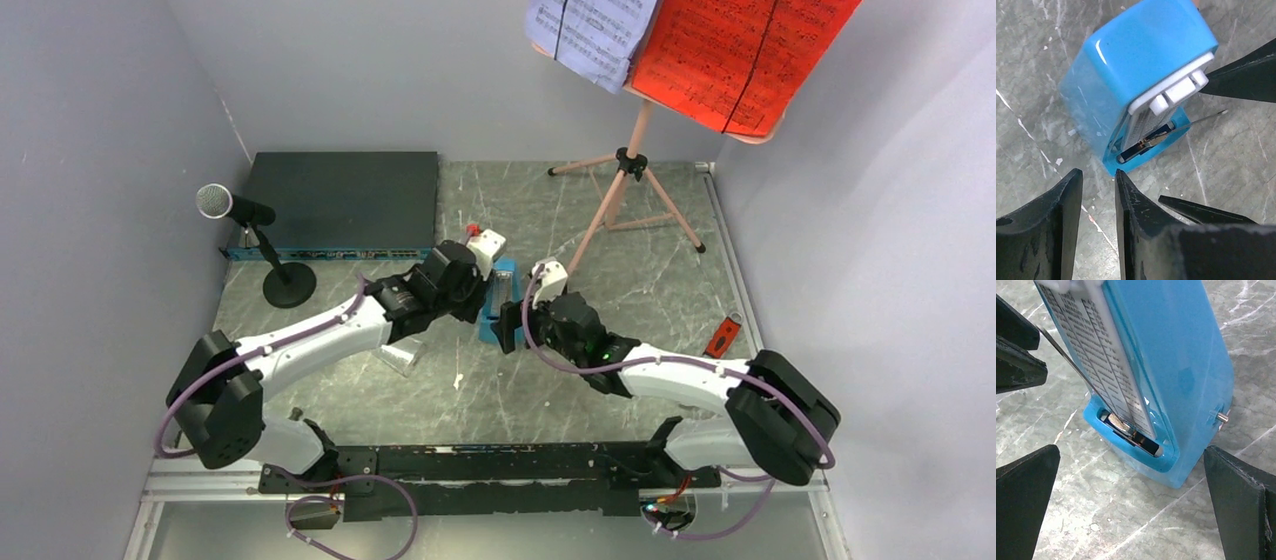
| the metronome near (1137, 75) vs pixel (1046, 49) closest | the metronome near (1137, 75) |
| range to pixel (1187, 111) | 28.6 cm |
| pixel (1016, 169) depth from viewpoint | 26.2 cm |
